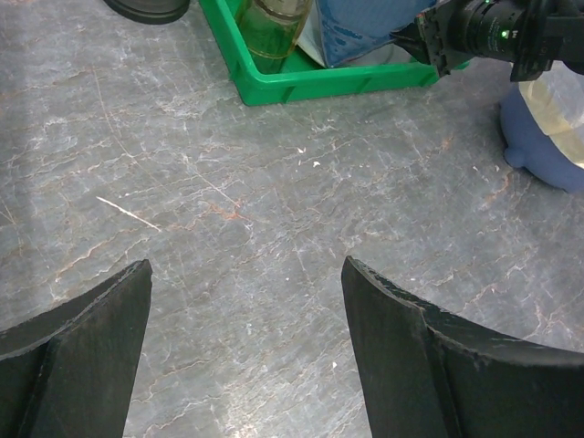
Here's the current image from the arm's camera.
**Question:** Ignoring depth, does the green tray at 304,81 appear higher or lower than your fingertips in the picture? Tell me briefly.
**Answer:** The green tray at 304,81 is higher in the picture.

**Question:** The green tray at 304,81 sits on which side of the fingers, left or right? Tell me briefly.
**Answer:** Relative to the end effector, the green tray at 304,81 falls on the right.

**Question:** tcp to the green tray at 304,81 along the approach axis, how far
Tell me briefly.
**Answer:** The axial distance from the jaws to the green tray at 304,81 is 331 millimetres.

